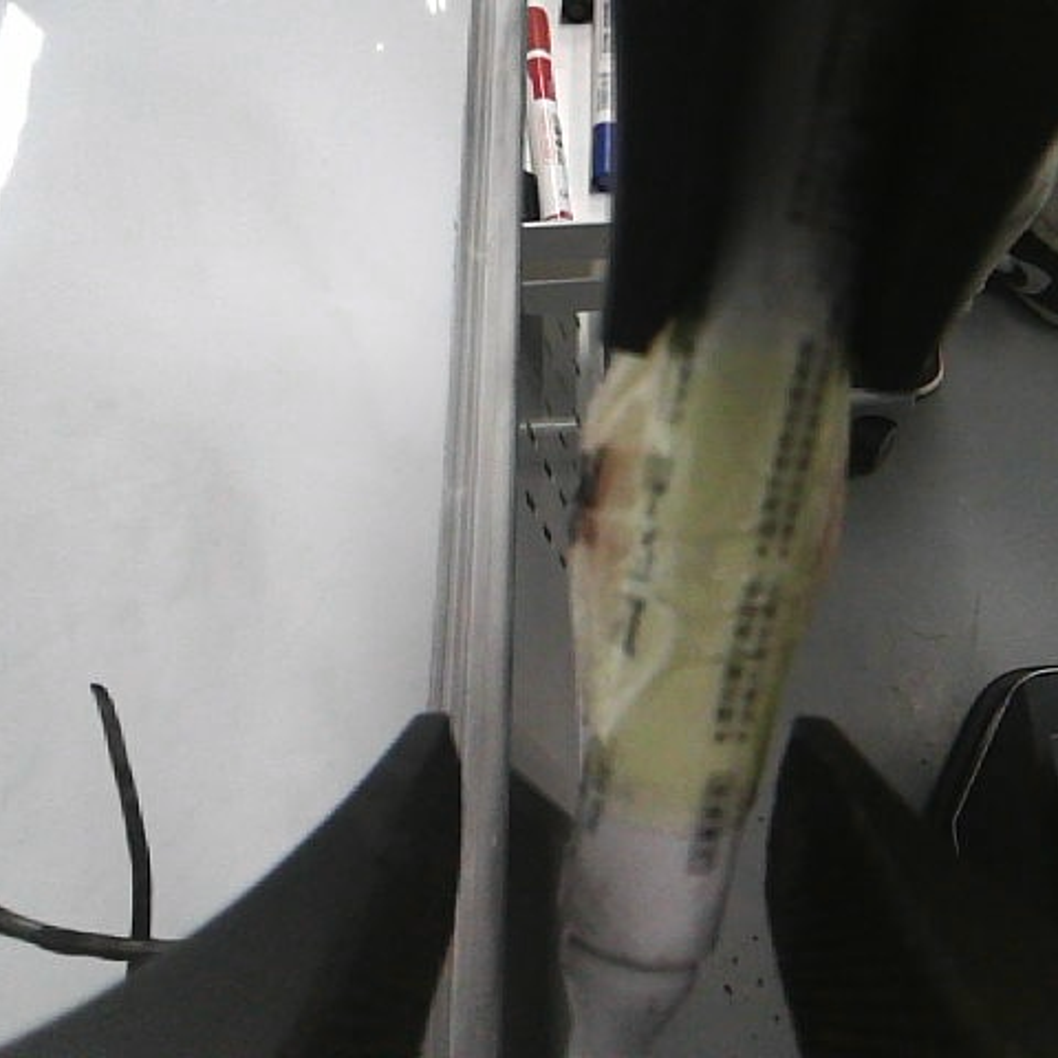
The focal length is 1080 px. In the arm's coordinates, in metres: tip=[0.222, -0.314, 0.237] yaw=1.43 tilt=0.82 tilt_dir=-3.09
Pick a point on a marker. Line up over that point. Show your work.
Marker: pixel (545, 133)
Spot straight below the gripper: (615, 794)
Error right in the image: about -0.083 m
Error up in the image: about 0.345 m
Image right, in the arm's axes = (cos(yaw), sin(yaw)) = (cos(1.43), sin(1.43)) = (0.140, 0.990)
Image up, in the arm's axes = (-sin(yaw), cos(yaw)) = (-0.990, 0.140)
Move = error right * image right + error up * image up = -0.083 * (0.140, 0.990) + 0.345 * (-0.990, 0.140) = (-0.353, -0.034) m
Goal = tip + move = (0.222, -0.314) + (-0.353, -0.034) = (-0.131, -0.348) m
Length of the move = sqrt((-0.353)^2 + (-0.034)^2) = 0.355 m
Lined up before moving (within 0.02 m)? 0.355 >= 0.02, so no
